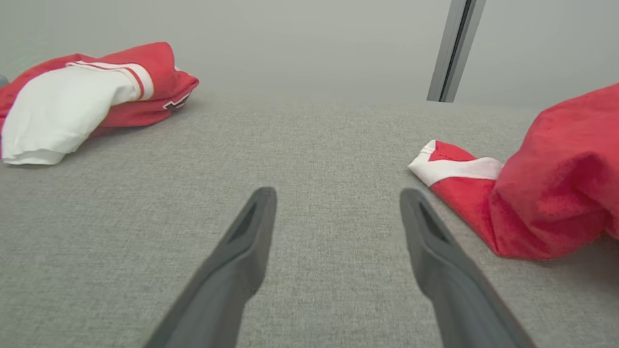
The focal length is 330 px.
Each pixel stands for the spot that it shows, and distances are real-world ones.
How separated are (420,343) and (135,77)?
30.4 centimetres

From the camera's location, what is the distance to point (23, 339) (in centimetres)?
16.8

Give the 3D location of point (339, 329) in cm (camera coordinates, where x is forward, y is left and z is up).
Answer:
(16.7, -1.6, -8.0)

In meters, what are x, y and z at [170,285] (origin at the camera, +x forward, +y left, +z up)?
(0.188, 0.075, -0.061)

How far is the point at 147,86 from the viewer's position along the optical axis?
309 millimetres

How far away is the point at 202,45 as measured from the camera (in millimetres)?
692

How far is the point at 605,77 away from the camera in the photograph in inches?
25.46

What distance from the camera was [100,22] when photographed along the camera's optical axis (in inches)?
26.81

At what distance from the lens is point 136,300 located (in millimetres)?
183

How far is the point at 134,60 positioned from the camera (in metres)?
0.327

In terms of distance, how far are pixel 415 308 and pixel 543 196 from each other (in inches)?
3.74

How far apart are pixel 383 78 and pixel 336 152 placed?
466 mm

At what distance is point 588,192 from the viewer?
154 millimetres

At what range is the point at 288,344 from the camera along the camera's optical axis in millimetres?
162

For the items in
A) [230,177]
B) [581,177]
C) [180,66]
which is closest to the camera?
[581,177]

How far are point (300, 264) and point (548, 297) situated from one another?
0.487 feet

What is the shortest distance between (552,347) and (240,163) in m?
0.242

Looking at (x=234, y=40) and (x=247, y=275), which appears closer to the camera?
(x=247, y=275)

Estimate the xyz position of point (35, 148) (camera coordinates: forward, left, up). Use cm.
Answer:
(26.9, 20.8, 1.9)

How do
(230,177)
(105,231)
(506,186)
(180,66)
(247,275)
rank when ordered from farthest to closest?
(180,66) → (230,177) → (105,231) → (506,186) → (247,275)

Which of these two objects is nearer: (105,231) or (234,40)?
(105,231)

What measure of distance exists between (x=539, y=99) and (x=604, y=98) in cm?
63.2

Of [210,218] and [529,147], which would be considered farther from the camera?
[210,218]
